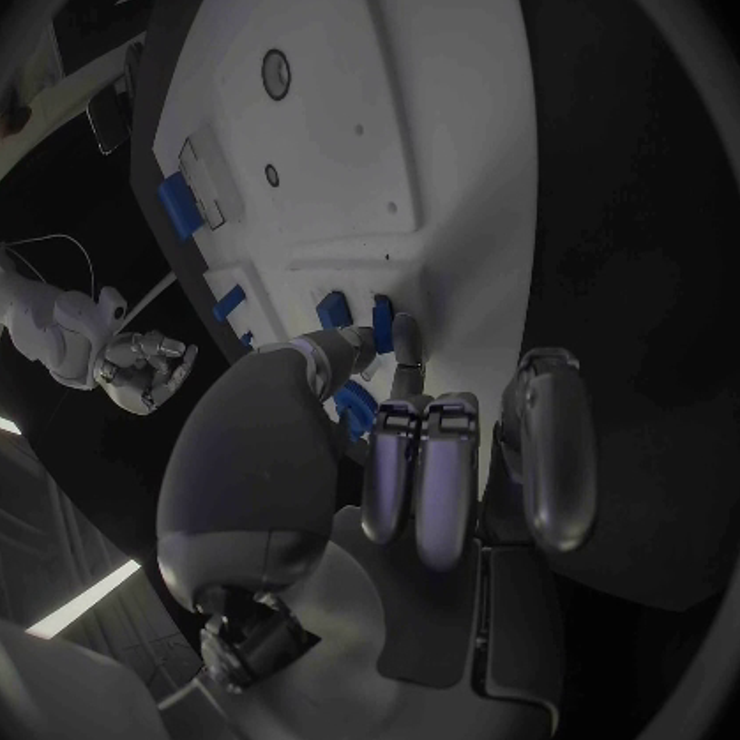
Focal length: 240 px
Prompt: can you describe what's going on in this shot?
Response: a robot hand with dark grey fingers is reaching over a pale board that has several blue parts on it. another robot hand on a white arm is visible off to the left. the surroundings are mostly dark, with a couple of bright strips at the lower left.

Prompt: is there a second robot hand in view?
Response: yes, over on the left

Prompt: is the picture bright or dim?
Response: pretty dim, with dark edges

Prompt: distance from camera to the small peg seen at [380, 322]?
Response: 0.121 meters.

